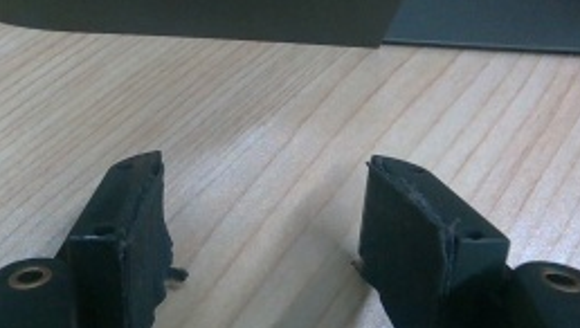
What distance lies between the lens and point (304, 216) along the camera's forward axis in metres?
0.12

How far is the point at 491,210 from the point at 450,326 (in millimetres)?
66

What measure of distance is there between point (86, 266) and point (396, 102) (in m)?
0.10

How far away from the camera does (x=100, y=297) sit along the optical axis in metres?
0.07

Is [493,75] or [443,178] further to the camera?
[493,75]

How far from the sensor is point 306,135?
0.414 ft

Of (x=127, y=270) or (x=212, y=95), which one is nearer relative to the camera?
(x=127, y=270)

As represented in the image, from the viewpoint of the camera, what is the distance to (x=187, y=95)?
0.12 meters

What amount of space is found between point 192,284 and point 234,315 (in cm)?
1.1

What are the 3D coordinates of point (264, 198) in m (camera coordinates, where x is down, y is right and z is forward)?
(0.008, -0.006, 0.116)

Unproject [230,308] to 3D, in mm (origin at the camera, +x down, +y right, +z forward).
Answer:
(31, -13, 102)

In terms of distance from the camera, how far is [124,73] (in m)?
0.12

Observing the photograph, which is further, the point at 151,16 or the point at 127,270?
the point at 151,16

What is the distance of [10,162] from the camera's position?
0.11 m

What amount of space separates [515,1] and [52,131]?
14.2 cm

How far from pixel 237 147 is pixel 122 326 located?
0.06 meters

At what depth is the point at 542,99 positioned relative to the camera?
0.15 meters

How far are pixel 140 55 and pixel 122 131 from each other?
0.97 inches

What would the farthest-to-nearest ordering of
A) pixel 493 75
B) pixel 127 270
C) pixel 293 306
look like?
1. pixel 493 75
2. pixel 293 306
3. pixel 127 270

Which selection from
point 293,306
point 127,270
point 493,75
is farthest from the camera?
point 493,75

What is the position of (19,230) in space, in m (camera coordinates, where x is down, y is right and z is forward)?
(0.015, -0.060, 0.100)

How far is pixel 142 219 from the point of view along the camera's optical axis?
7.6 centimetres

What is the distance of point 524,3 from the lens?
16.2 cm
